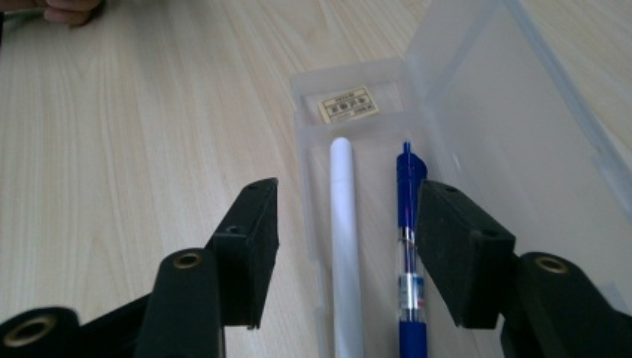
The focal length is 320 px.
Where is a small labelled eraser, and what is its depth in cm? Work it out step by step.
Pixel: (346, 105)
Edges: (320, 112), (371, 99)
Size in the image = sqrt((371 - 320)^2 + (112 - 99)^2) = 53 px
Actual size: about 3.4 cm
Distance from the camera = focal length * actual size / size in the image = 320 * 3.4 / 53 = 20.5 cm
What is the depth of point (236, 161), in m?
0.201
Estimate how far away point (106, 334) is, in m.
0.061
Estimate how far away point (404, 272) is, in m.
0.152
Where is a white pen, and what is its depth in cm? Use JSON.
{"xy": [343, 217], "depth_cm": 16.6}
